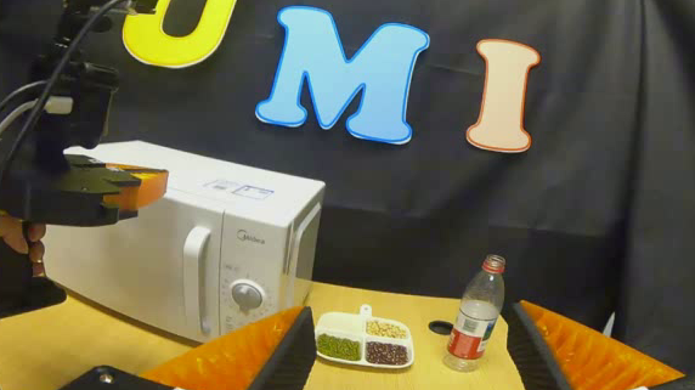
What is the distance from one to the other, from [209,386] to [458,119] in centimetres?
81.4

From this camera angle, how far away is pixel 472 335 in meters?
0.492

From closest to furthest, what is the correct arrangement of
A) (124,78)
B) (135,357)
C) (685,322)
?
(135,357) → (685,322) → (124,78)

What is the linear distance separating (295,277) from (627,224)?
2.443ft

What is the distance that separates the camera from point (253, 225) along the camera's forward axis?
41.6cm

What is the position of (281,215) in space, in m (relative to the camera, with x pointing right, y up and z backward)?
(-0.076, -0.028, -0.444)

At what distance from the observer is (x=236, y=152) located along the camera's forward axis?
0.843m

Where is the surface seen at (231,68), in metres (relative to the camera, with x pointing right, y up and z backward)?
(-0.273, 0.312, -0.814)

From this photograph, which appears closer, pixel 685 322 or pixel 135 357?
pixel 135 357

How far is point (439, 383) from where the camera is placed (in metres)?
0.474

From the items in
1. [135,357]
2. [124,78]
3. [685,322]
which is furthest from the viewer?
[124,78]

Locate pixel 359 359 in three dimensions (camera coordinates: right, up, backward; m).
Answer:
(0.007, -0.258, -0.497)

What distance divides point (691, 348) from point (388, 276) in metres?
0.723

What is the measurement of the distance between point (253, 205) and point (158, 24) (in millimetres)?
677

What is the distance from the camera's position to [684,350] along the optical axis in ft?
1.747

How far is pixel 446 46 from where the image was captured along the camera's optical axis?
0.795 meters

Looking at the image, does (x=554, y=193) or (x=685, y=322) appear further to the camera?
(x=554, y=193)

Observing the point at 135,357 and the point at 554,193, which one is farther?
the point at 554,193

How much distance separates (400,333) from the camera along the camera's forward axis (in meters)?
0.576

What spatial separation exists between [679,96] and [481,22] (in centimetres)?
53.1

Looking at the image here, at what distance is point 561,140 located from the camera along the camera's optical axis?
0.814 metres

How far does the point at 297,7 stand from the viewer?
2.589 feet

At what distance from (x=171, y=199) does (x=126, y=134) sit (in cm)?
56.0
